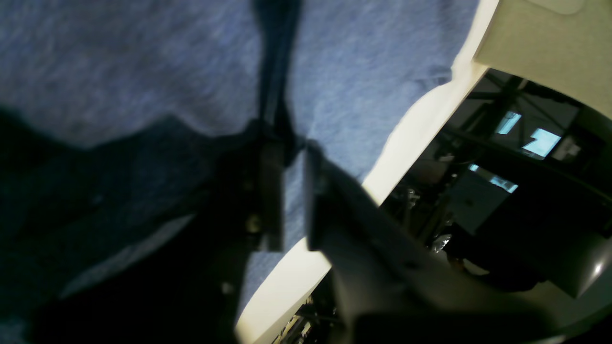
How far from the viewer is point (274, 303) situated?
0.263 m

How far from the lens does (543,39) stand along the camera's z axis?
0.336 meters

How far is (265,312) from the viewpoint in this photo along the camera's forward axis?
258 mm

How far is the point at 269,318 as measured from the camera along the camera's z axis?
0.938ft

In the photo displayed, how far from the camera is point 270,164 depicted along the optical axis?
0.298 feet

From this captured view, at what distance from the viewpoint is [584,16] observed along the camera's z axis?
29.4cm
